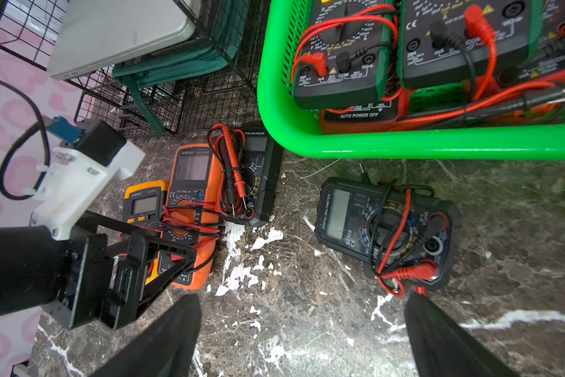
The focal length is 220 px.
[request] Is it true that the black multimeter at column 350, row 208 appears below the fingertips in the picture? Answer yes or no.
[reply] No.
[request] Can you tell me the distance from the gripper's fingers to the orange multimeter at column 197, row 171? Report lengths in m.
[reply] Approx. 0.244 metres.
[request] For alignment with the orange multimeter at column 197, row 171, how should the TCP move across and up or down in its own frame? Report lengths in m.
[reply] Left by 0.139 metres, down by 0.028 metres.
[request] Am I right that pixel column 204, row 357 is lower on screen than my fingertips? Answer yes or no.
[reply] Yes.
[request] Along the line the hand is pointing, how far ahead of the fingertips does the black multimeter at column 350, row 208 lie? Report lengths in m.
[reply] Approx. 0.109 metres.
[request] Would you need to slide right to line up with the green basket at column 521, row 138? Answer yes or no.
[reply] Yes.
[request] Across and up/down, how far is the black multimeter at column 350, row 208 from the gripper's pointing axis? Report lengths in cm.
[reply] Right by 4.4 centimetres, down by 2.3 centimetres.
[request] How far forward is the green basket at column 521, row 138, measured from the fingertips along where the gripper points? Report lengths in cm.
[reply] Approx. 5.1 centimetres.
